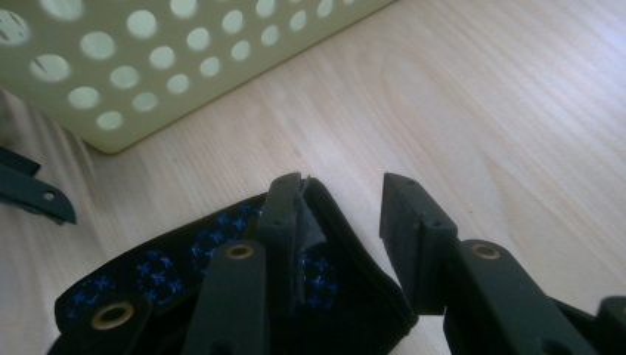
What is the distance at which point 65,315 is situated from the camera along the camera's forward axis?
0.091 meters

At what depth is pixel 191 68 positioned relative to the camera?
129 millimetres

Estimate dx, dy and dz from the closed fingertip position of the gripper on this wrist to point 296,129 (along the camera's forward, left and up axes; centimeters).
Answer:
(3.7, 1.6, 2.9)

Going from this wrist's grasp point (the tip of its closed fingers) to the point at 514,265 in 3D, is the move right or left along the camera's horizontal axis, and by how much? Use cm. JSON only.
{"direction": "right", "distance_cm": 3.1}

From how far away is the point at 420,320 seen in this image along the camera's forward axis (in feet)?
0.392

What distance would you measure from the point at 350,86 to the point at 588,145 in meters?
0.112

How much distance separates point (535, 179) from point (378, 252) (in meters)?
0.077

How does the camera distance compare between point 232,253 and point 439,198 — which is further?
point 439,198

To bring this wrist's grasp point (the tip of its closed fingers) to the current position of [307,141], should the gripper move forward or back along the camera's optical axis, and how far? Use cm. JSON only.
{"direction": "forward", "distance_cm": 3.4}

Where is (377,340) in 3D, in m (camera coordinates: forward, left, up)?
(0.110, -0.022, -0.056)

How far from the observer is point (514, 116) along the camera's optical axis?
0.494ft

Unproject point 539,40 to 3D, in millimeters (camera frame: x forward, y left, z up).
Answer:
(167, -119, 71)

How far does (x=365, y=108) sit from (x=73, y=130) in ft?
0.399

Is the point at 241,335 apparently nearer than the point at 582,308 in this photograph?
Yes

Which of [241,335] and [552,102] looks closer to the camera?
[241,335]

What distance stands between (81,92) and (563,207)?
191 mm

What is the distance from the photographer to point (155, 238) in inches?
4.81

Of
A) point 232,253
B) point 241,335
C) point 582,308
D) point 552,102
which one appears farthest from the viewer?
point 552,102

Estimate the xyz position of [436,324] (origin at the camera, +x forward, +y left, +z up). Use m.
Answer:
(0.118, -0.046, -0.055)

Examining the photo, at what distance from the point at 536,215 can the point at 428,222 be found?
92 millimetres

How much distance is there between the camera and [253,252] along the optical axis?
68mm

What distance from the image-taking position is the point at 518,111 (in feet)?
0.497

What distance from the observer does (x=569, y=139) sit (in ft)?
0.479

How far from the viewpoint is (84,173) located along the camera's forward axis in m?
0.142

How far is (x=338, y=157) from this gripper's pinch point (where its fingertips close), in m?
0.035

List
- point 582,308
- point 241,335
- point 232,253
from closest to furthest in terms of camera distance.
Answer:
point 241,335 → point 232,253 → point 582,308

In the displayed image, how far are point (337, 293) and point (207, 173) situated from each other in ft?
0.247
